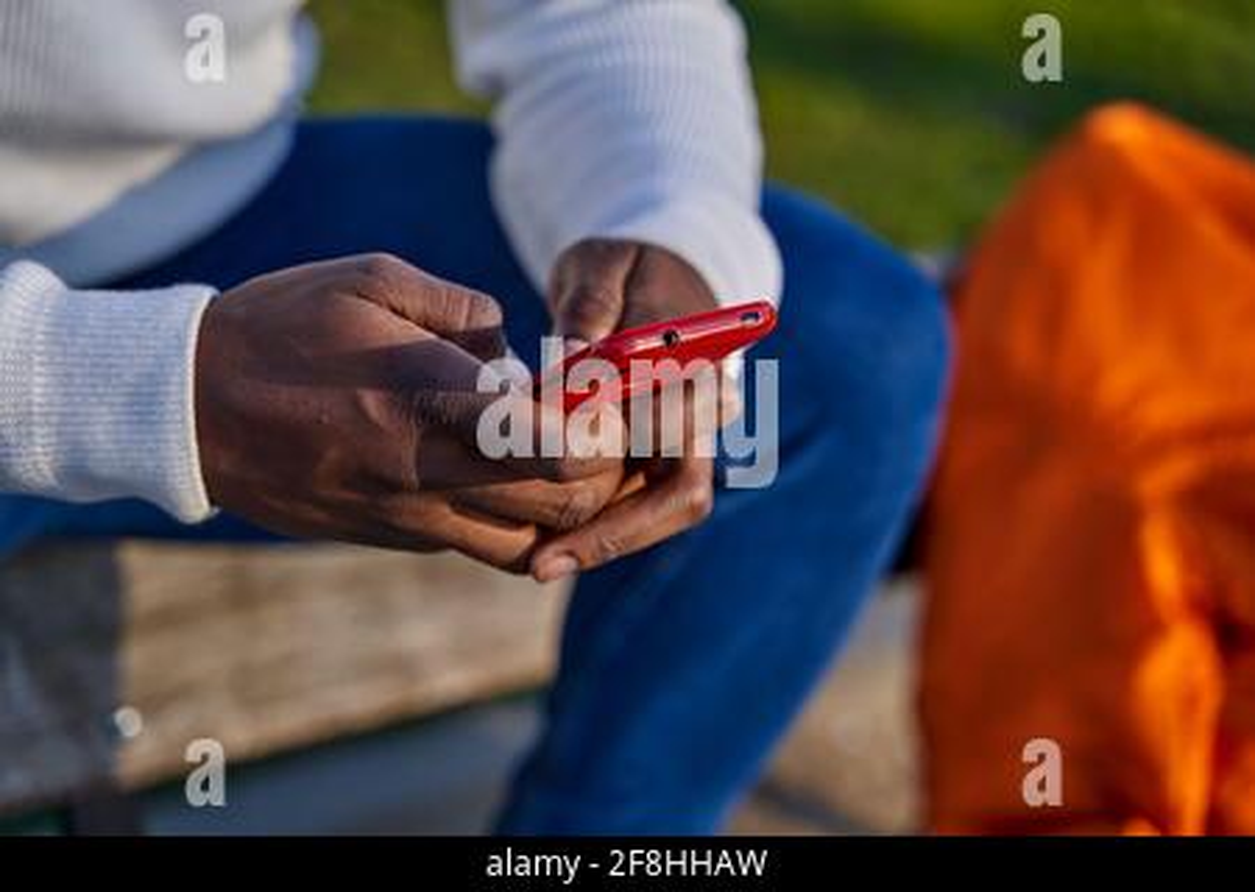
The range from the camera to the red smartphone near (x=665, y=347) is 1.019 meters.
